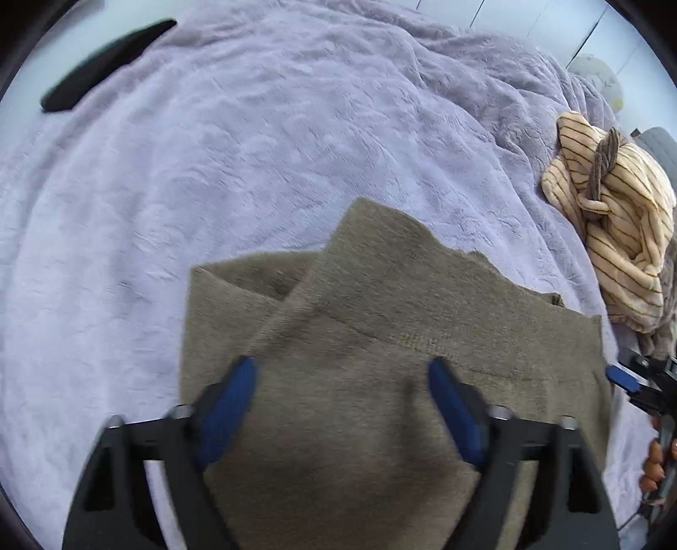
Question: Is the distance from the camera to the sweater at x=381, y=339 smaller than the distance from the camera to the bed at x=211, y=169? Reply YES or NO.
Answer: YES

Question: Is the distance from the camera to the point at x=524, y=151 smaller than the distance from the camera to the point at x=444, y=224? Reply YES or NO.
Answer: NO

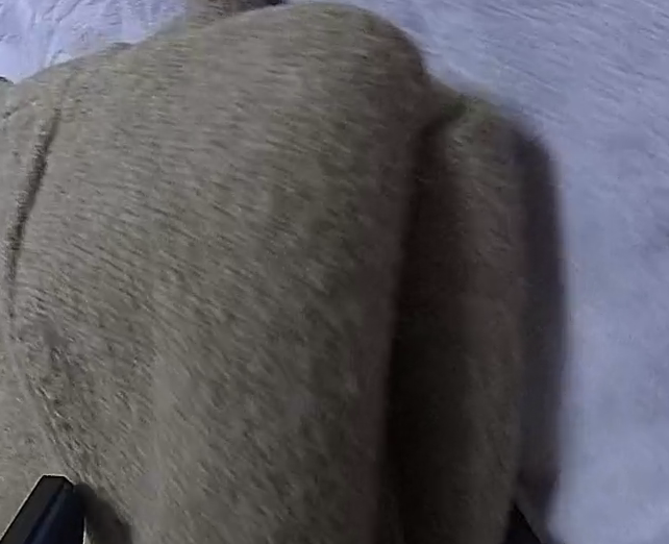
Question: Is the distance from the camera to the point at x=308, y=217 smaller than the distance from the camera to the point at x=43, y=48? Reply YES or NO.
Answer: YES

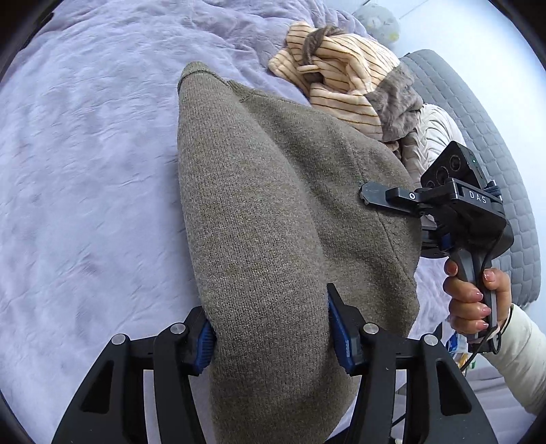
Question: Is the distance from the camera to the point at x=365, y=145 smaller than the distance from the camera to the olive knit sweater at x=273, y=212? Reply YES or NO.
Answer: NO

